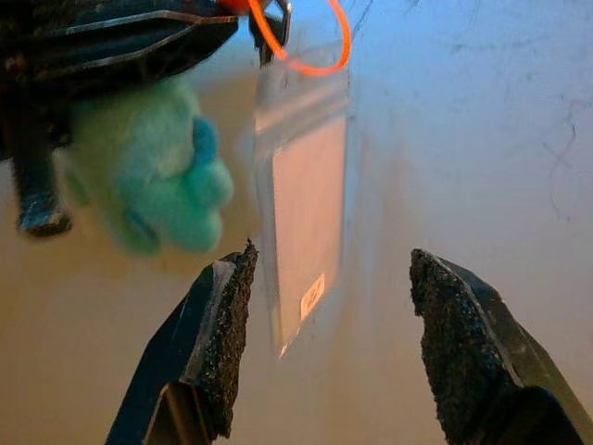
Which is closer: the surface at (514, 260), the surface at (196, 146)? Reply in plain English.
the surface at (196, 146)
Camera-to-surface at (38, 124) range? Reply in plain English.
It's roughly 112 mm from the lens.
I want to know how far the surface at (196, 146) is from the surface at (466, 294). Reply in plain English.
Around 107 mm.
Estimate the distance between the camera and the surface at (466, 294). Reply in plain English.
I'd say 84 mm.
What is the direct line distance between the surface at (534, 196) and the surface at (38, 124)? Reply in plain English.
It's about 219 mm.
I want to know how far the surface at (54, 51) is from the surface at (514, 260). Reply in plain English.
About 227 mm.
What's the depth to the surface at (112, 43)? Reply in plain English.
Depth: 104 mm.
